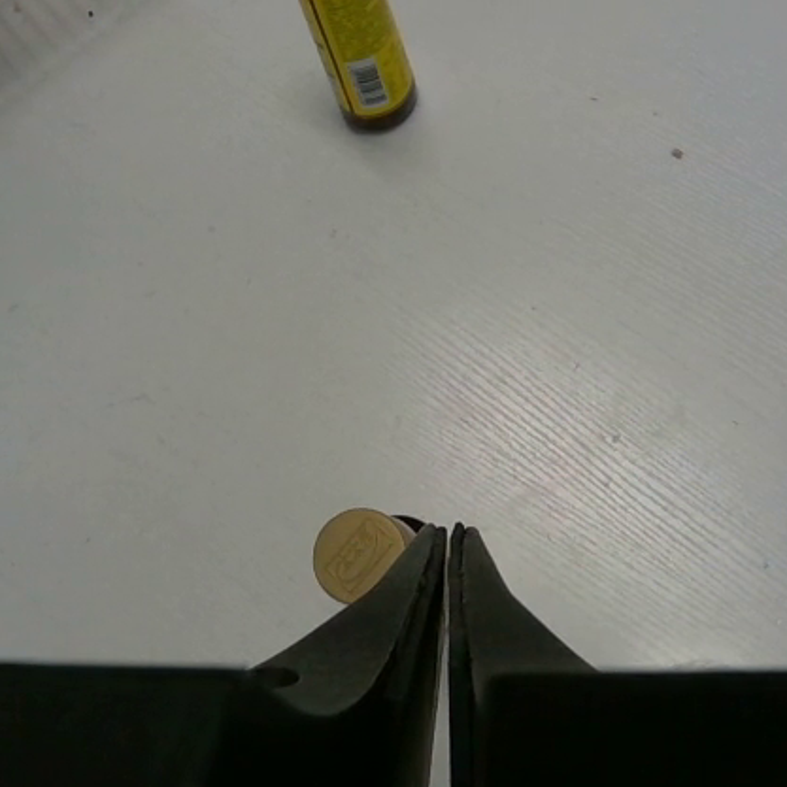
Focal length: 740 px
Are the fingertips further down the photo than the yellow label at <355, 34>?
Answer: Yes.
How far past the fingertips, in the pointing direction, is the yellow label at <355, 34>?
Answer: 29.3 centimeters.
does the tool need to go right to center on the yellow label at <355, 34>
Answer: No.
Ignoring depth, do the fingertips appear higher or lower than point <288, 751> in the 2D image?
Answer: Higher.
